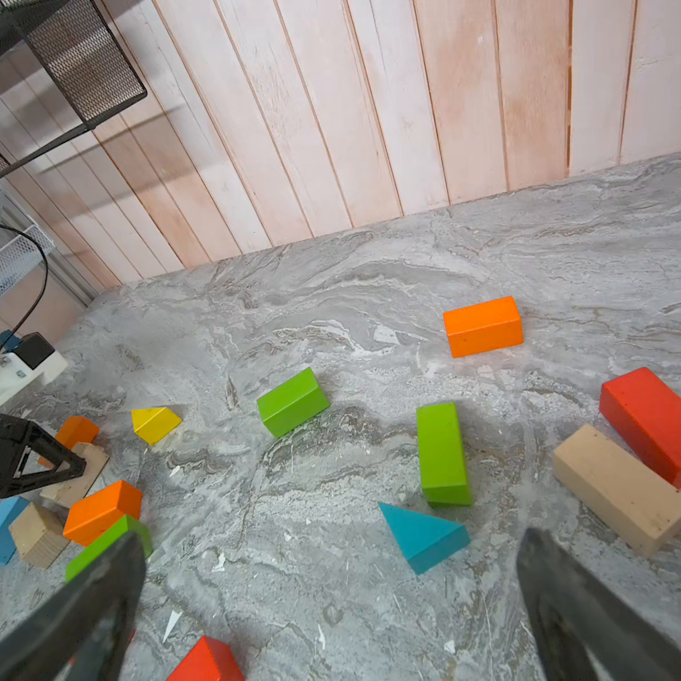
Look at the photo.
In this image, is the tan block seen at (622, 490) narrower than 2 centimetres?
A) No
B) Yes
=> A
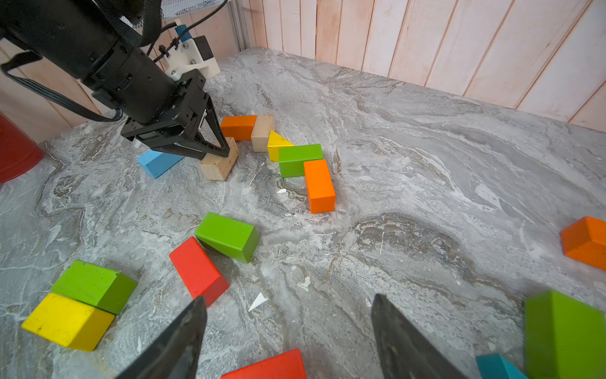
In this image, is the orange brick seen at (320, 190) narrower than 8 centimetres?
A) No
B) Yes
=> B
